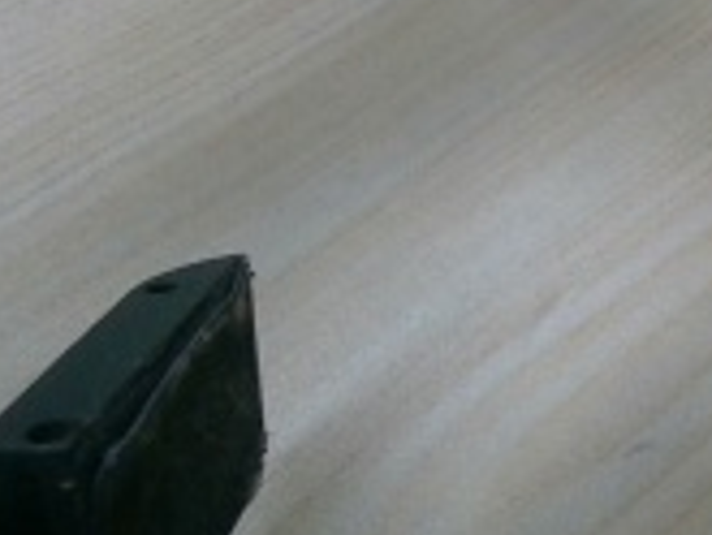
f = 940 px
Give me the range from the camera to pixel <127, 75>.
15.1 cm
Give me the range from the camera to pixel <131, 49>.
15.3 cm
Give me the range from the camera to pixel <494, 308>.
12.9 cm
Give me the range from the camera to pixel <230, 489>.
9.0 cm
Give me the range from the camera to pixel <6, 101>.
15.0 cm
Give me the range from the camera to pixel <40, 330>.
13.2 cm
